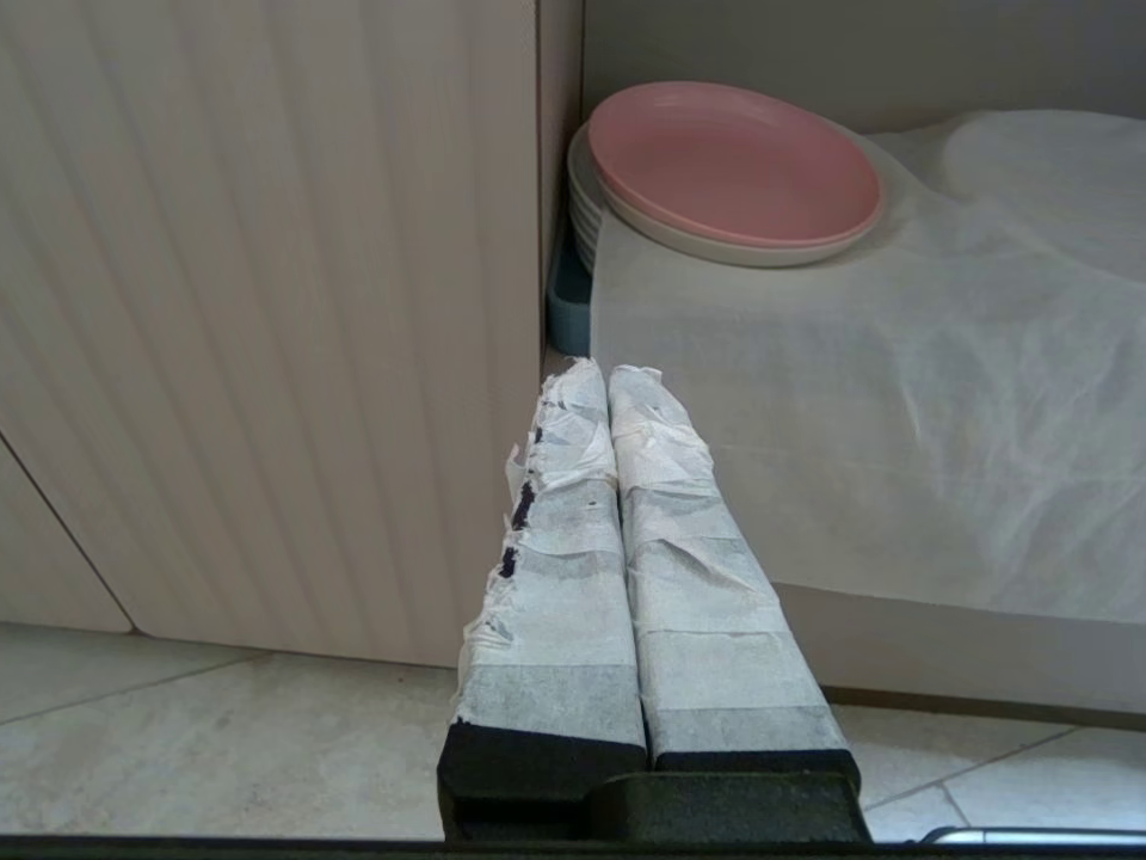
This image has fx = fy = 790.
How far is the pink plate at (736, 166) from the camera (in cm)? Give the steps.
Real span ≈ 20.1 cm
Edge pixels: (588, 129), (881, 202)
Span in pixels = √((881 − 588)² + (202 − 129)²) = 302 px
Depth = focal length × real span ÷ span in pixels = 790 × 20.1 ÷ 302 = 52.6 cm
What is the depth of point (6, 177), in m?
0.427
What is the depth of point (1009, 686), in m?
0.728
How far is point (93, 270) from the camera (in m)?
0.465
